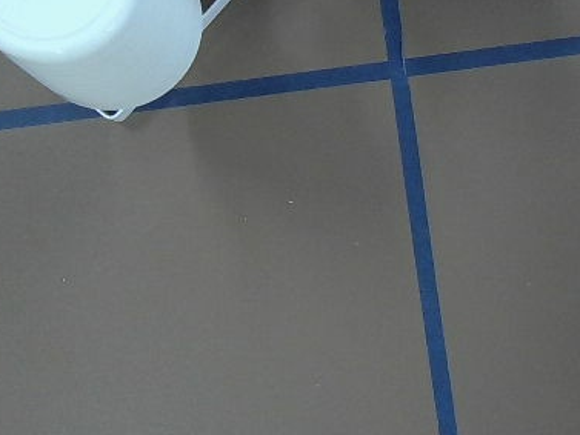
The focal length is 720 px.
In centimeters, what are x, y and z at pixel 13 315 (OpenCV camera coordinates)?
(-14.5, 5.2, 39.2)

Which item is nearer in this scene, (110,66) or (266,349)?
(110,66)

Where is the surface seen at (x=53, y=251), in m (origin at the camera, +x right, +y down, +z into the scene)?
(-0.125, 0.018, 0.391)

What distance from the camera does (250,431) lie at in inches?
15.32

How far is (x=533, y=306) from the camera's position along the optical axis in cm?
38.1

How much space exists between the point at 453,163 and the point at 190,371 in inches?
7.06

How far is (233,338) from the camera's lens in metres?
0.388

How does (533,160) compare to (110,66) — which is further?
(533,160)

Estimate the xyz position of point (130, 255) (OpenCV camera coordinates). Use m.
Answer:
(-0.084, 0.020, 0.389)

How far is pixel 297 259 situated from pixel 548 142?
0.492ft

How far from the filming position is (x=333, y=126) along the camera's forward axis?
38.3 centimetres

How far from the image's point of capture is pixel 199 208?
15.23 inches

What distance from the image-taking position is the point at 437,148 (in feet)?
1.249

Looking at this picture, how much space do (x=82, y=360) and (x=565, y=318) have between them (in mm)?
260

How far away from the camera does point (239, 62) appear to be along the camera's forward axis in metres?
0.384

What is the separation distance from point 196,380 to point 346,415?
83mm

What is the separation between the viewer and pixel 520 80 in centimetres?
37.7

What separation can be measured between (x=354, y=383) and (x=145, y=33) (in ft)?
0.731

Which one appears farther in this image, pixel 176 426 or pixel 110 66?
pixel 176 426

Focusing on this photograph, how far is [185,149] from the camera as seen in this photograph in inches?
15.21

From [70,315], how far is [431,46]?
24.0 cm
